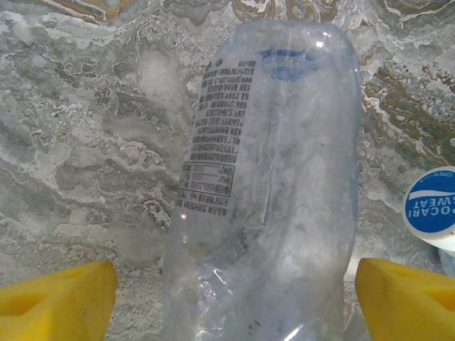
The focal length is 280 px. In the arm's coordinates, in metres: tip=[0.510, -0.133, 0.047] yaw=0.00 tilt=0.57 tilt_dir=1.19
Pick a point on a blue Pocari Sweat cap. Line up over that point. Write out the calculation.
Blue Pocari Sweat cap: at (430, 202)
Going straight down, the gripper lands at: (234, 275)
Offset right in the image ~ 0.074 m
Offset up in the image ~ 0.024 m
Image right, in the arm's axes = (cos(yaw), sin(yaw)) = (cos(0.00), sin(0.00)) = (1.000, 0.000)
Image up, in the arm's axes = (-sin(yaw), cos(yaw)) = (0.000, 1.000)
Move = offset right * image right + offset up * image up = 0.074 * (1.000, 0.000) + 0.024 * (0.000, 1.000) = (0.074, 0.024) m
Target = tip + move = (0.510, -0.133) + (0.074, 0.024) = (0.584, -0.109) m
Length of the move = sqrt(0.074**2 + 0.024**2) = 0.078 m
Lined up before the move (within 0.02 m)? 0.078 >= 0.02, so no
